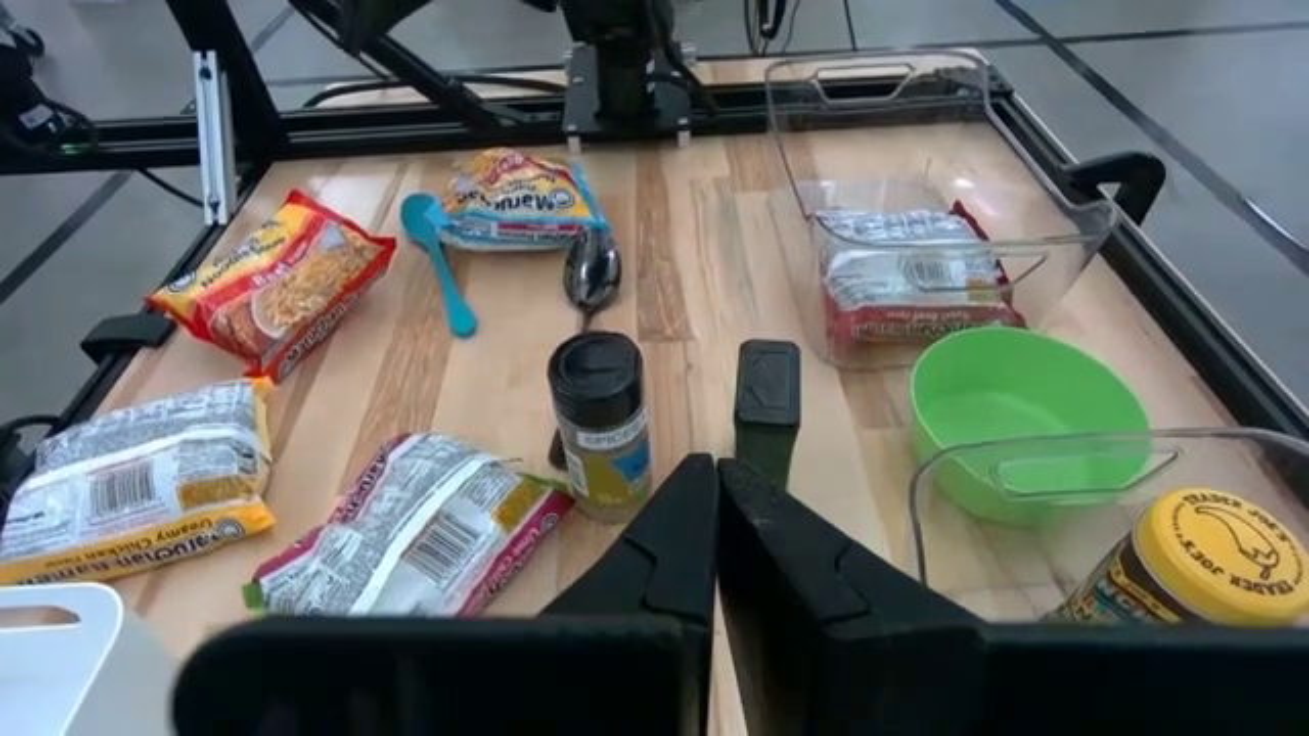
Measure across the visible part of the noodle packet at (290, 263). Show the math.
Real size ≈ 12.7 cm
Edge pixels: (212, 342), (340, 214)
Size in the image = √((340 - 212)² + (342 - 214)²) = 181 px
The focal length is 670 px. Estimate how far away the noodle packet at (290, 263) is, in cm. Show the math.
Distance from the camera = focal length × real size / size in the image = 670 × 12.7 / 181 = 47.0 cm
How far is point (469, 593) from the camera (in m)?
0.31
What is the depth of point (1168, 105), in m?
2.53
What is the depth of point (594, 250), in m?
0.50
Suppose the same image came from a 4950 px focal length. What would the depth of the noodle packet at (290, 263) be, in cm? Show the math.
Distance from the camera = focal length × real size / size in the image = 4950 × 12.7 / 181 = 347.3 cm
